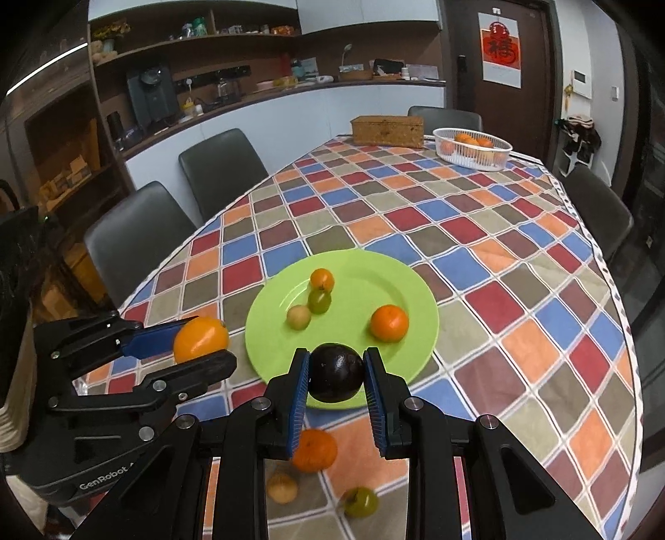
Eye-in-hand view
Operator: Which one is more in the foreground, the surface at (355, 245) or the surface at (367, 285)? Answer in a sentence.
Robot: Between the surface at (355, 245) and the surface at (367, 285), the one that comes first in depth is the surface at (367, 285).
Operator: Could you estimate how far the surface at (493, 285) is from the camera? Answer in a sentence.
Robot: The camera depth at the surface at (493, 285) is 30.5 cm.
Operator: From where the camera stands, is the surface at (479, 194) or the surface at (459, 170) closer? Answer in a sentence.
Robot: Between the surface at (459, 170) and the surface at (479, 194), the nearer to the camera turns out to be the surface at (479, 194).
Operator: What's the camera's distance to the surface at (337, 200)? Answer in a sentence.
Robot: The surface at (337, 200) has a depth from the camera of 51.4 cm.
Operator: In this image, is the surface at (322, 200) over 27 cm away from the camera?
Robot: yes
Operator: Please estimate how far the surface at (493, 285) lies from the surface at (337, 200). Answer in a sentence.
Robot: The surface at (493, 285) and the surface at (337, 200) sit about 34.7 cm from each other.
